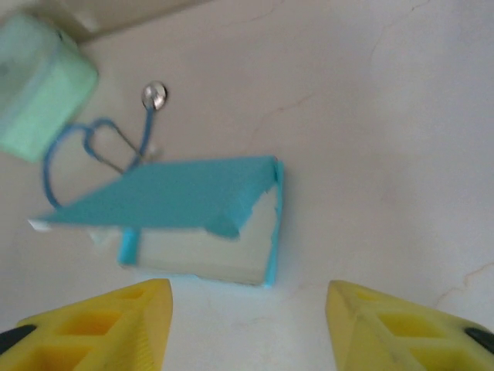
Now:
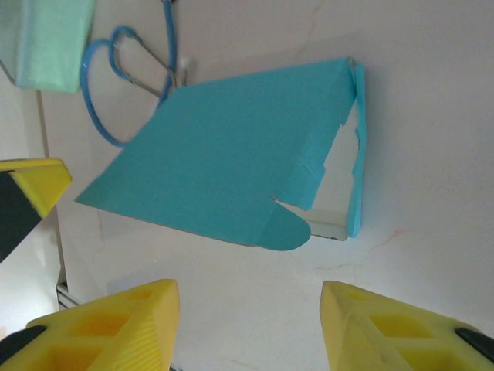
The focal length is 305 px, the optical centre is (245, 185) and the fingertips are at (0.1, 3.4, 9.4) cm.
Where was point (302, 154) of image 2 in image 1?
[237, 197]
